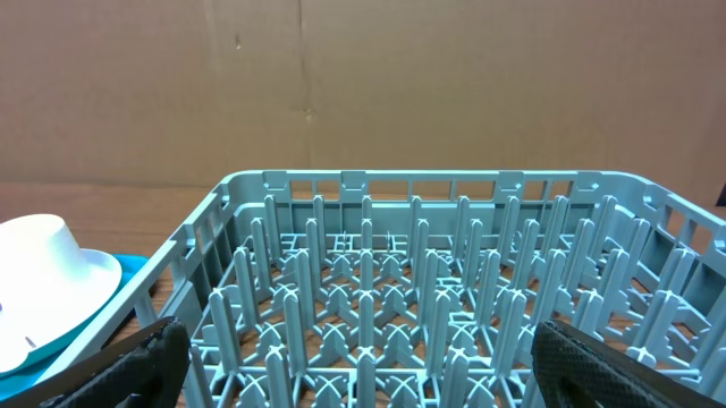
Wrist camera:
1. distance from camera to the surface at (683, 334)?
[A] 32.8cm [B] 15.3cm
A
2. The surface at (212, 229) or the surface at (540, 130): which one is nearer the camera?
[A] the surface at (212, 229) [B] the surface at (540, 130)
A
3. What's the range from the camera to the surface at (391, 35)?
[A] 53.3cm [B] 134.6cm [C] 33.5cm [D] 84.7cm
A
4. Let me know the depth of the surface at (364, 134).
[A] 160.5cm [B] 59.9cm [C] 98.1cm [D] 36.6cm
B
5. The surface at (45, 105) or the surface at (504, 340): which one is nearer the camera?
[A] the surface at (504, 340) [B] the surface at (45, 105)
A
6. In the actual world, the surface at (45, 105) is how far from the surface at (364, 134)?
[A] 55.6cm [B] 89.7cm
A
